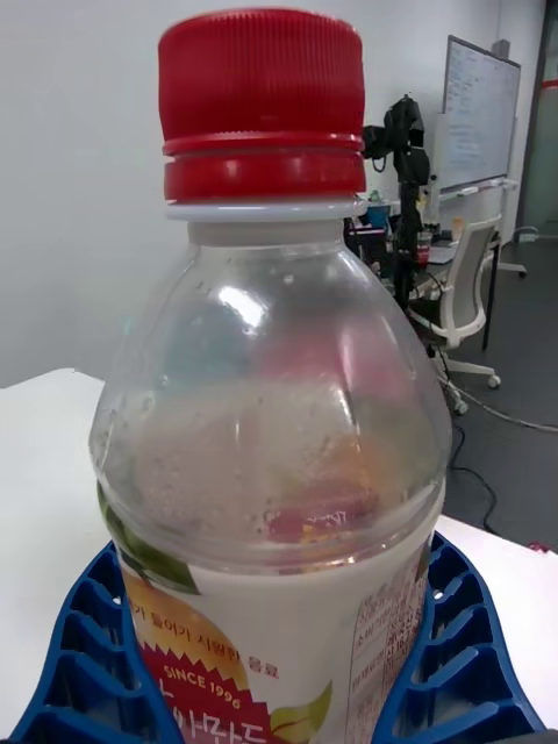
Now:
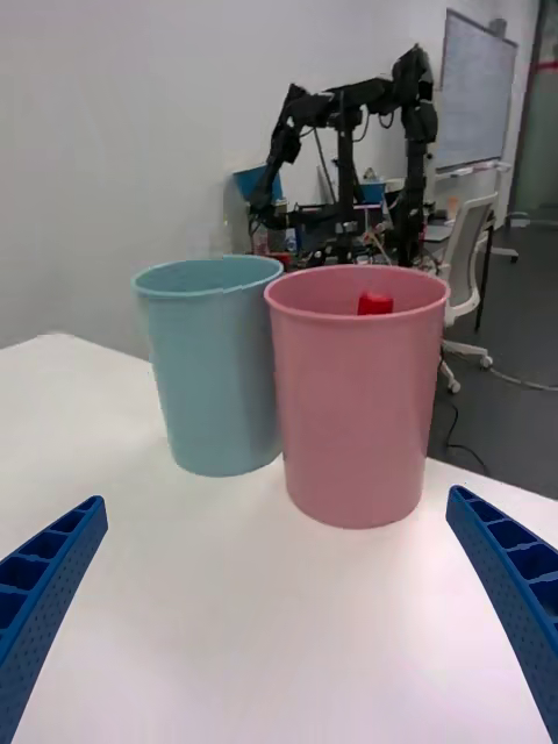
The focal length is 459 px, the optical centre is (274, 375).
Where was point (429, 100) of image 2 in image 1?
[420, 146]
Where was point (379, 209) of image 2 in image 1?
[383, 234]
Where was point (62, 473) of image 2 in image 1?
[63, 518]
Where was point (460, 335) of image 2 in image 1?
[467, 354]
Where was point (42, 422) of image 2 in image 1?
[46, 463]
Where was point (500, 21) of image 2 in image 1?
[503, 42]
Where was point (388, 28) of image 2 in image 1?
[391, 55]
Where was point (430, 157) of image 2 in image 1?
[435, 178]
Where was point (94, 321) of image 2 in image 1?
[103, 348]
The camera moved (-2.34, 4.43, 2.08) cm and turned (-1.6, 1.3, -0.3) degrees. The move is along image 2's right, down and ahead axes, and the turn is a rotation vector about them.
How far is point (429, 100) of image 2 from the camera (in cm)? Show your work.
Same point in image 1: (420, 146)
Lens distortion: too large to triangulate
Depth ~ 80.1 cm
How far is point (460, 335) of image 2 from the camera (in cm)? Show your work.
Same point in image 1: (467, 354)
Lens distortion: small
Without the rotation = (467, 354) rotated by (1.6, -1.3, 0.3) degrees = (455, 342)
Shift in y = 342 - 335 = 7 px, too small to triangulate
Depth ~ 289.8 cm
